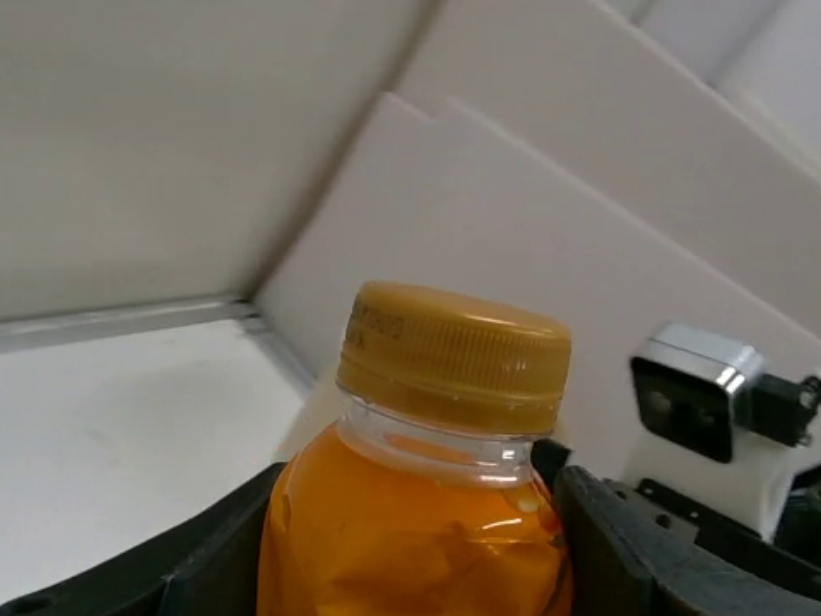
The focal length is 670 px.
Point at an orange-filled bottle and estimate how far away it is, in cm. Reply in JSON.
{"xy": [416, 592], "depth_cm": 9.6}
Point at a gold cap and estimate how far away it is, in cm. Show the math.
Position in the image: (445, 360)
Opposite edges: (346, 337), (563, 386)
Span in the image = √((563 − 346)² + (386 − 337)²) = 222 px
Actual span ≈ 3.7 cm
Depth = focal length × actual span / span in the image = 670 × 3.7 / 222 = 11.2 cm
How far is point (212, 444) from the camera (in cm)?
70.6
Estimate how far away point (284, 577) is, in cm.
10.2
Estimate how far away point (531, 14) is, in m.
0.75
